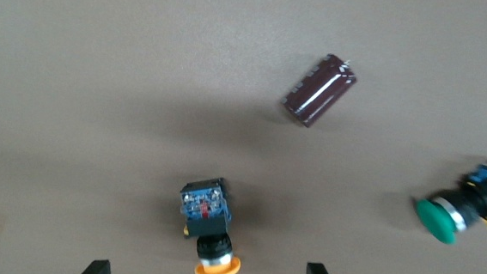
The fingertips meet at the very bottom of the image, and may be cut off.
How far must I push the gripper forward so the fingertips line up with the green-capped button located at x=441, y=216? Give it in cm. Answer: 8.9
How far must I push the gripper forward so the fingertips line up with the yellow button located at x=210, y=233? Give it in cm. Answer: 9.8
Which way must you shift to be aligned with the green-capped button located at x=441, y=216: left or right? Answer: right
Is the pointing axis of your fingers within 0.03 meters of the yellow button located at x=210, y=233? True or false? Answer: True.
